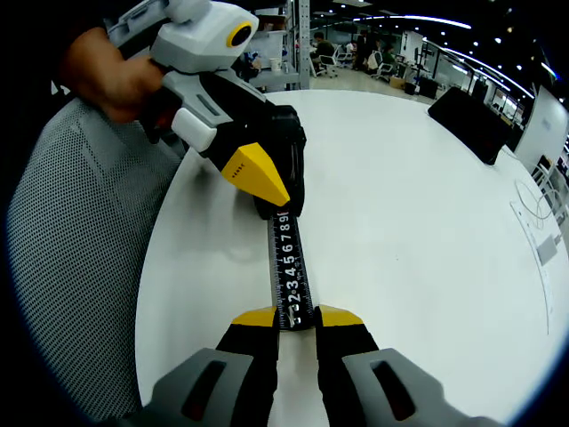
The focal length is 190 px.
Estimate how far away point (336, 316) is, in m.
0.088
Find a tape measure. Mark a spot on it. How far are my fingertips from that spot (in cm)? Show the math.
Where the fingertips would meet: pixel (297, 304), depth ≈ 12.5 cm
Tape measure: pixel (289, 279), depth ≈ 12.6 cm
Forward = object depth - fingertip depth = 12.6 - 12.5 = 0.1 cm
Right of the fingertips ≈ -0.6 cm
Down from the fingertips ≈ -1.9 cm
Distance = sqrt(forward^2 + right^2 + down^2) = sqrt(0.1^2 + (-0.6)^2 + (-1.9)^2) = 2.0 cm
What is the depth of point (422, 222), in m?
0.164
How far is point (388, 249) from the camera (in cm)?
15.0
